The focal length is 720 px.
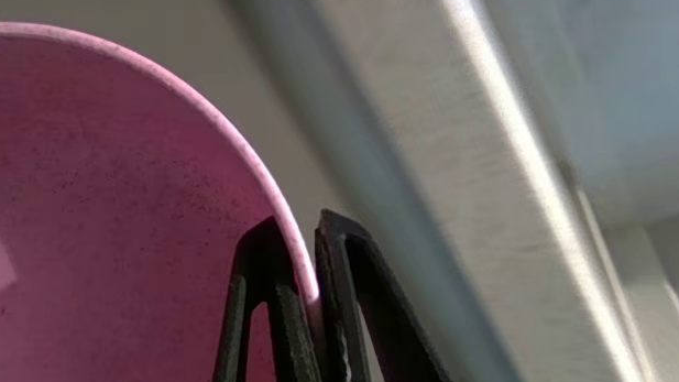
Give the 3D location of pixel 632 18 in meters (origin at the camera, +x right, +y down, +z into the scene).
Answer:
(0.311, -0.184, 0.843)

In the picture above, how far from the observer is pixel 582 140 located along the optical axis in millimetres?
913

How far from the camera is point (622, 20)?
846 mm

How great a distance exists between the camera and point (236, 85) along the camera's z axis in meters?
0.30

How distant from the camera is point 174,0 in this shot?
28.9 centimetres

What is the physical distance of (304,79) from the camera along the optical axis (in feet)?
0.96

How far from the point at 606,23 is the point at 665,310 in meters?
0.32

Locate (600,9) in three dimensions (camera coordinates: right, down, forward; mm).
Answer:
(277, -194, 843)

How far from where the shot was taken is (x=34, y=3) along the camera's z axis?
29.3cm

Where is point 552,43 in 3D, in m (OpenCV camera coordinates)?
(0.234, -0.163, 0.865)

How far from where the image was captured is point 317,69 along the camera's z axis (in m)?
0.28

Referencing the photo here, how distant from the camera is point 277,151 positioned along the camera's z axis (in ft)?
1.01

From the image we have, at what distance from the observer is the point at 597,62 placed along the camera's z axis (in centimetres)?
86.9
